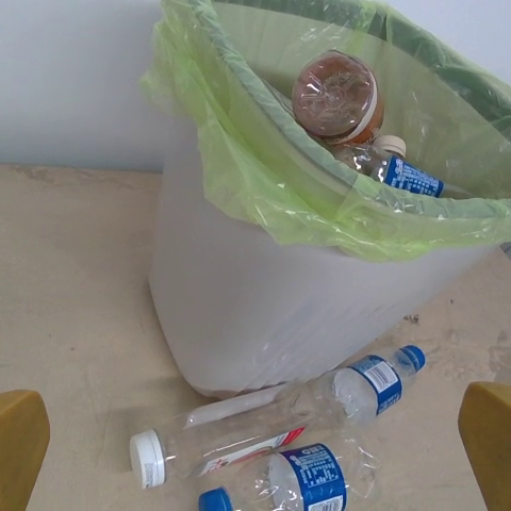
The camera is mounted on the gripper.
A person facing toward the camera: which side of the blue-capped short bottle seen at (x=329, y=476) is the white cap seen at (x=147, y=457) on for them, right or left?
Right.
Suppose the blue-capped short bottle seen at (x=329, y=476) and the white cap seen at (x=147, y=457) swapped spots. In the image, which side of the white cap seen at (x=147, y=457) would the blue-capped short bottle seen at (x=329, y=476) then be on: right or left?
Left.
